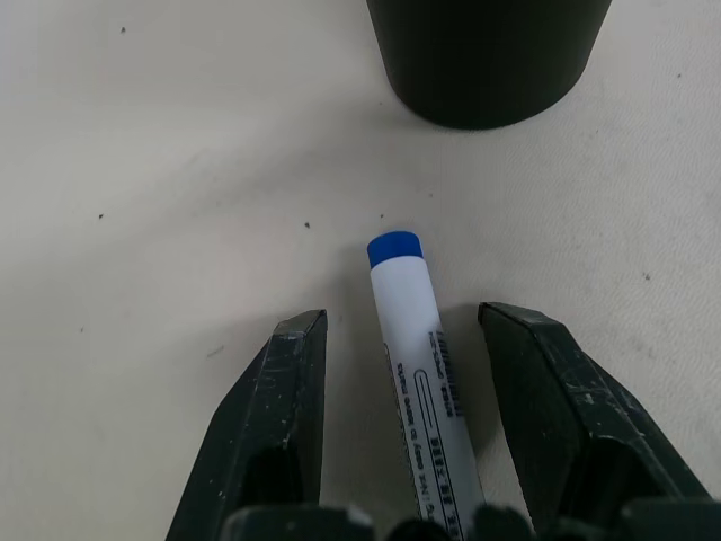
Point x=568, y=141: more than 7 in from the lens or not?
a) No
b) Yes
a
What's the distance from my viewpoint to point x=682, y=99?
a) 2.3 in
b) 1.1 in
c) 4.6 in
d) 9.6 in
c
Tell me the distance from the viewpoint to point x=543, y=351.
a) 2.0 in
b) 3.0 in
b
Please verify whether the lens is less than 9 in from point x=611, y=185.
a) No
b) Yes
b
